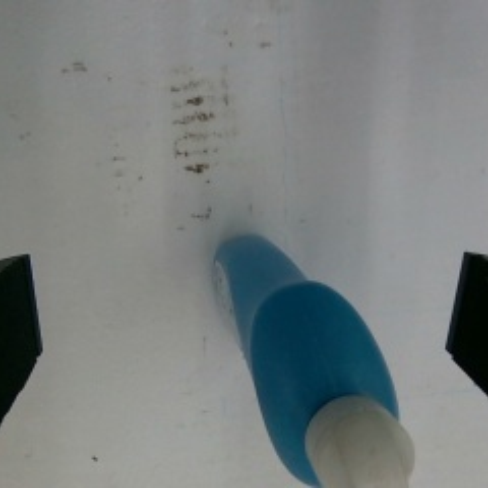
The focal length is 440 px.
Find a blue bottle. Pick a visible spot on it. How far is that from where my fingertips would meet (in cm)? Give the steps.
Where the fingertips would meet: pixel (229, 269), depth ≈ 11.2 cm
Blue bottle: pixel (340, 440), depth ≈ 13.9 cm
Forward = object depth - fingertip depth = 13.9 - 11.2 = 2.7 cm
Right of the fingertips ≈ 3.7 cm
Down from the fingertips ≈ 5.5 cm
Straight-line distance = sqrt(forward^2 + right^2 + down^2) = sqrt(2.7^2 + 3.7^2 + 5.5^2) = 7.2 cm
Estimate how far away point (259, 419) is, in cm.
34.2
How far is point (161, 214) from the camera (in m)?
0.312
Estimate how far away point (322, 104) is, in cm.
30.8
